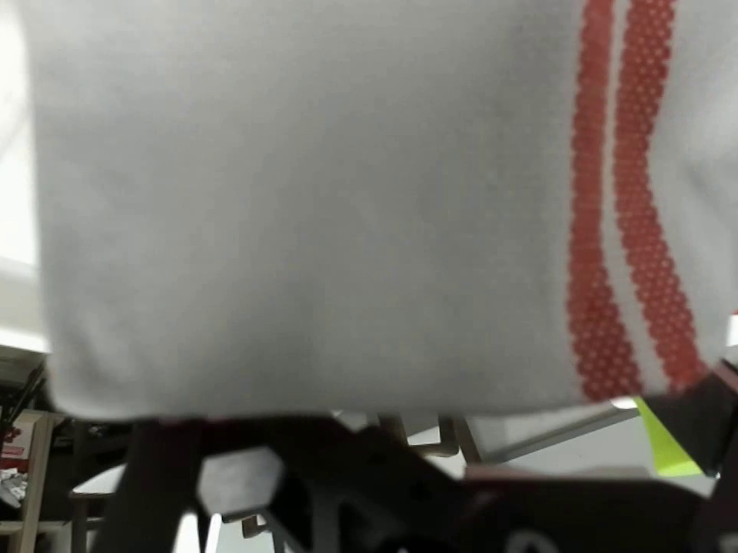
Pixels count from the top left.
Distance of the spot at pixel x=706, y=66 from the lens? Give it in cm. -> 8.6 cm.
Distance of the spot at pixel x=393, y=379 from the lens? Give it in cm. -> 7.8 cm.
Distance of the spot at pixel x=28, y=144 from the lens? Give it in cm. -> 17.6 cm.
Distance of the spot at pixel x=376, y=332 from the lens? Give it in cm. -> 7.8 cm.
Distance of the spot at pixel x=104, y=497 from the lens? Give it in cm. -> 179.1 cm.
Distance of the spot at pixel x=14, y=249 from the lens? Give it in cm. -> 22.5 cm.
